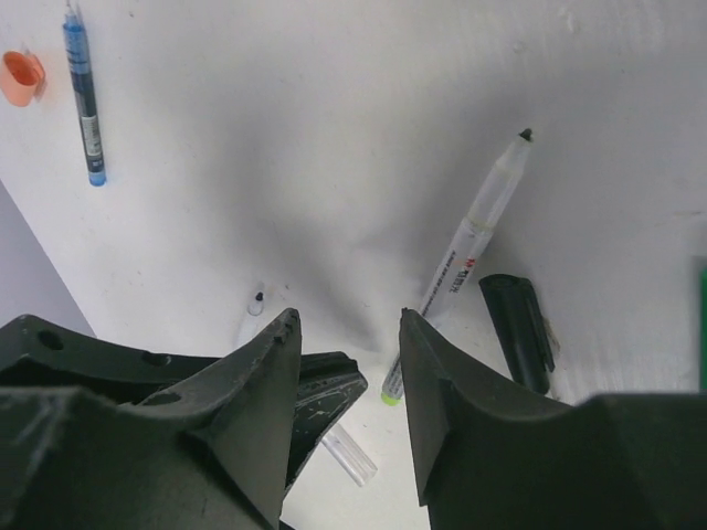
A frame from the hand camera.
[INFO] the white pen at (475, 232) or the dark blue pen at (74, 32) closer to end-of-arm tool: The white pen
